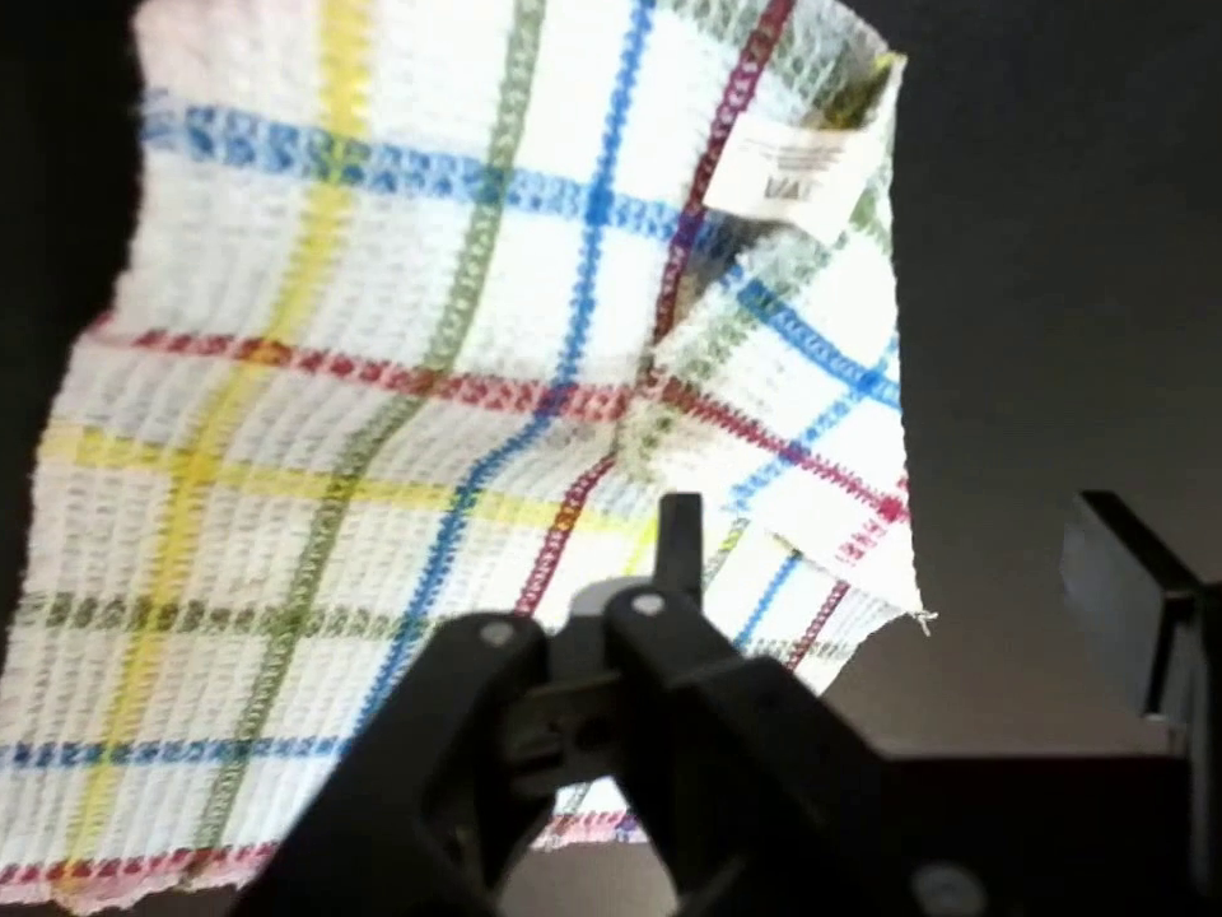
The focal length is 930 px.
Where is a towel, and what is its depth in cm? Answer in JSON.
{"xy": [448, 341], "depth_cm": 19.3}
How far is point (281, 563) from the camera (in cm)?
21.3
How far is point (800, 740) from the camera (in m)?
0.09
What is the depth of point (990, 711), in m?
0.43
